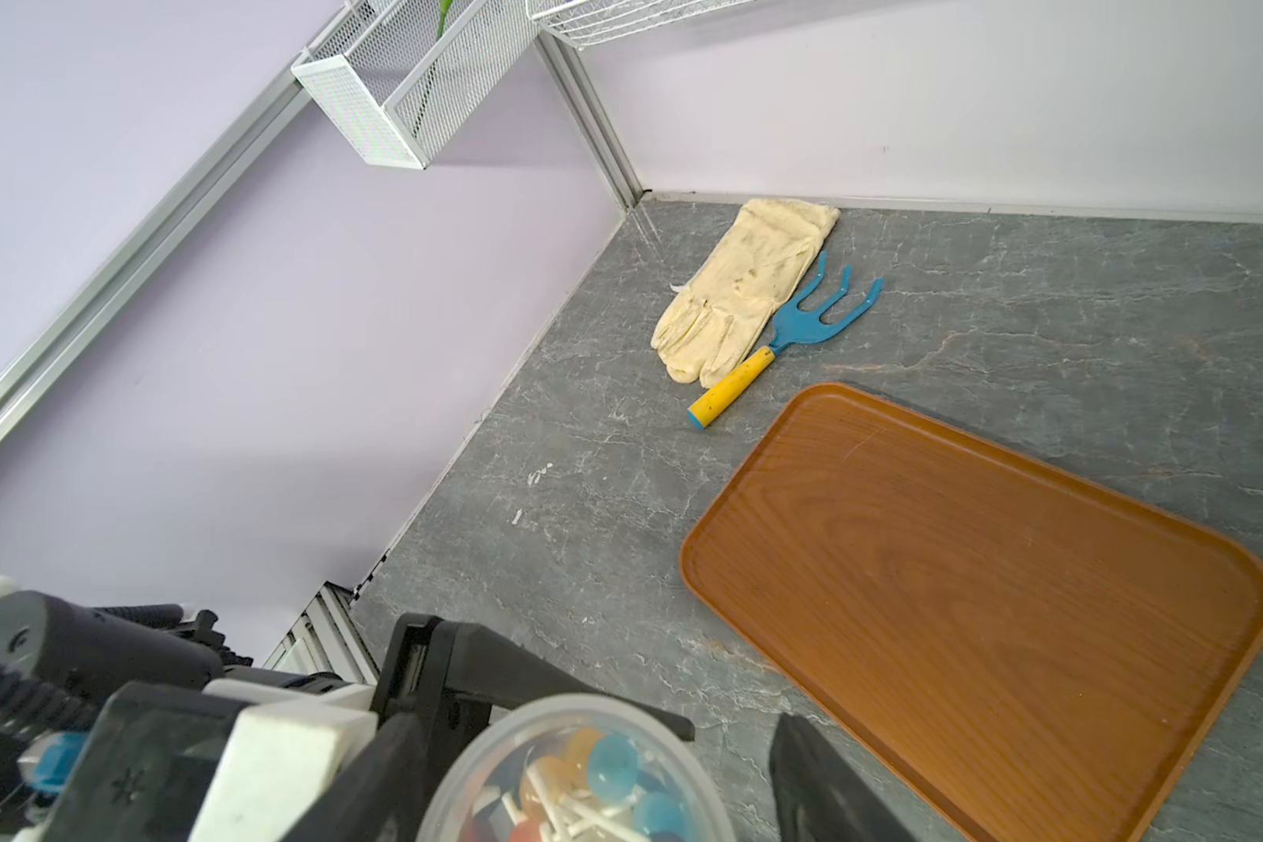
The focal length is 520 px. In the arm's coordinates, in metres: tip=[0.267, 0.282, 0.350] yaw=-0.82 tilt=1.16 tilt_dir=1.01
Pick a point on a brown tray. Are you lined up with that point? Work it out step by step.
Brown tray: at (1025, 632)
Going straight down, the gripper lands at: (857, 833)
Error right in the image ≈ 0.126 m
Error up in the image ≈ 0.098 m
Image right, in the arm's axes = (cos(yaw), sin(yaw)) = (cos(-0.82), sin(-0.82)) = (0.682, -0.731)
Image up, in the arm's axes = (-sin(yaw), cos(yaw)) = (0.731, 0.682)
Move = error right × image right + error up × image up = 0.126 × (0.682, -0.731) + 0.098 × (0.731, 0.682) = (0.158, -0.025) m
Goal = tip + move = (0.267, 0.282) + (0.158, -0.025) = (0.425, 0.257) m
Length of the move = √(0.158² + (-0.025)²) = 0.160 m
Lined up (within 0.02 m)? 0.160 ≥ 0.02, so no
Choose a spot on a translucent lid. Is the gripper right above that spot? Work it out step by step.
Translucent lid: at (575, 768)
Going straight down, the gripper lands at: (857, 833)
Error right in the image ≈ -0.010 m
Error up in the image ≈ 0.000 m
Image right, in the arm's axes = (cos(yaw), sin(yaw)) = (cos(-0.82), sin(-0.82)) = (0.682, -0.731)
Image up, in the arm's axes = (-sin(yaw), cos(yaw)) = (0.731, 0.682)
Move = error right × image right + error up × image up = -0.010 × (0.682, -0.731) + 0.000 × (0.731, 0.682) = (-0.007, 0.007) m
Goal = tip + move = (0.267, 0.282) + (-0.007, 0.007) = (0.260, 0.289) m
Length of the move = √((-0.007)² + 0.007²) = 0.010 m
Lined up (within 0.02 m)? 0.010 < 0.02, so yes
